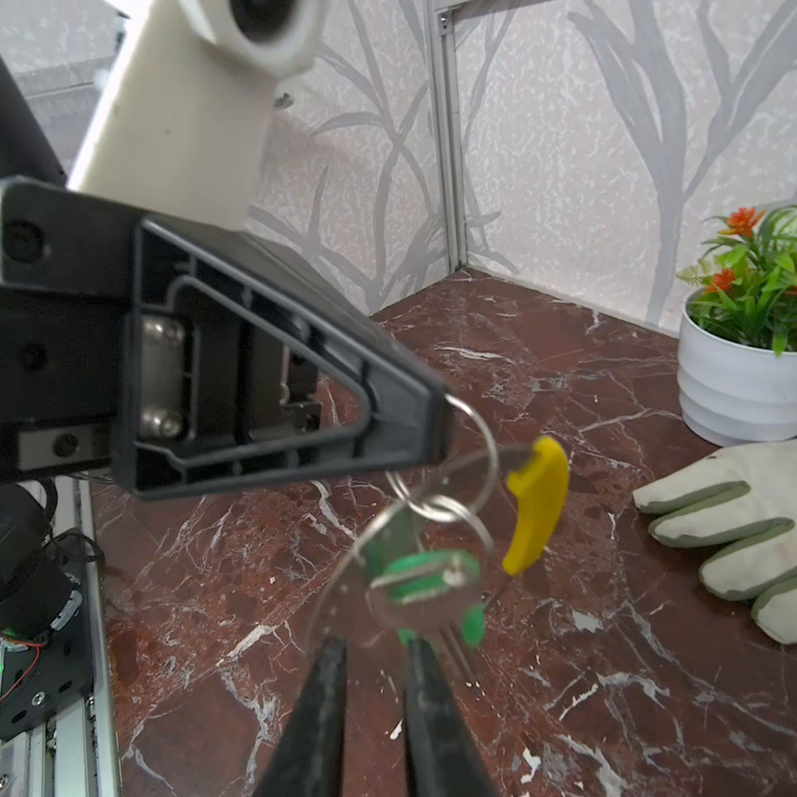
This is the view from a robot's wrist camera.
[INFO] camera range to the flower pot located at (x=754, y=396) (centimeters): 38
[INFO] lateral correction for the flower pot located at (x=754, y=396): right
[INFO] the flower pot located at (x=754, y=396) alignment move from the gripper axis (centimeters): 33 to the right, then 8 down
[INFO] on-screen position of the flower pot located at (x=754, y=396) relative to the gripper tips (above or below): above
